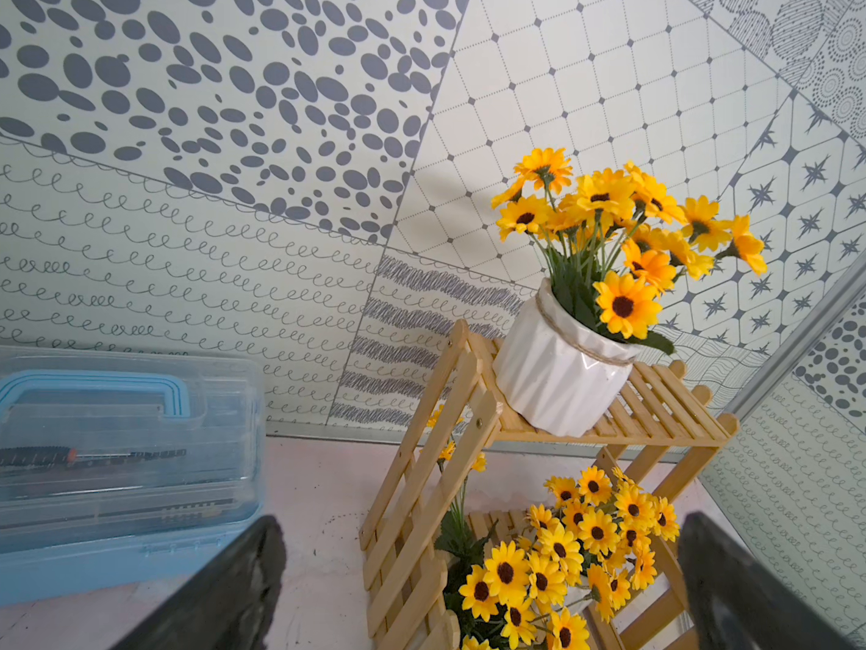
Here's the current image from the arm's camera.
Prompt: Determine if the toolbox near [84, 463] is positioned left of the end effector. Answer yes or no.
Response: Yes.

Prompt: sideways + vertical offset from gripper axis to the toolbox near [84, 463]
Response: Left 31.7 cm, down 16.5 cm.

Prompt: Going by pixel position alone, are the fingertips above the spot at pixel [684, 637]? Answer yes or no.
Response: Yes.

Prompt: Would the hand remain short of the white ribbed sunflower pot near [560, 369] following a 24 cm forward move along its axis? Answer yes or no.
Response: No.

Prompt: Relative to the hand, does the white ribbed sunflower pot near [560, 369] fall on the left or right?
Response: Right.

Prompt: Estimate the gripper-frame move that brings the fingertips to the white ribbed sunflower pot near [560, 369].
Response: Right 5.2 cm, down 7.1 cm, forward 16.4 cm.

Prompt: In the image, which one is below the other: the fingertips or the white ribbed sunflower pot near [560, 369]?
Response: The fingertips.

